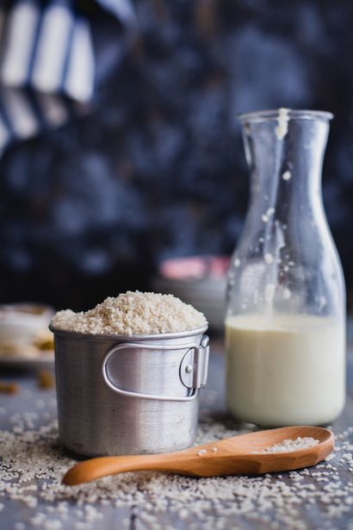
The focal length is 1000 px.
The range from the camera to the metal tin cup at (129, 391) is 22.4 in.
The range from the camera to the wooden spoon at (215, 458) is 22.0 in.
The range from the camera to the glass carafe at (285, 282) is 26.4 in.
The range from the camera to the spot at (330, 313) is 26.5 in.
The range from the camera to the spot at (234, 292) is 27.4 in.
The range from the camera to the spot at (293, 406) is 25.7 in.
